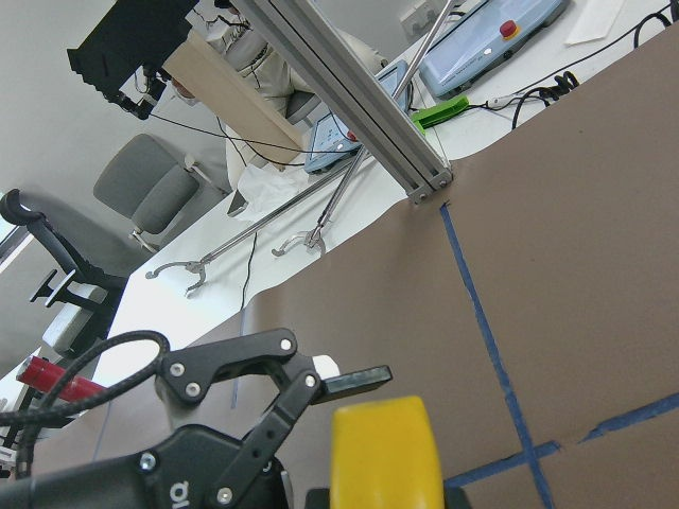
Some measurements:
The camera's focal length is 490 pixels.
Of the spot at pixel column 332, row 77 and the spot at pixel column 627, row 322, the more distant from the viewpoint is the spot at pixel column 332, row 77.
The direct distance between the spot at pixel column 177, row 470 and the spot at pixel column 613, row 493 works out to 12.5 in.
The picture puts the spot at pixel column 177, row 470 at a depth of 8.0 in.
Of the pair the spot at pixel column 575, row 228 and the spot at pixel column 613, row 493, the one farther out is the spot at pixel column 575, row 228.
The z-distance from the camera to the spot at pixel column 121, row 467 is 7.7 in.
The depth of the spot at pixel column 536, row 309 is 18.9 in.
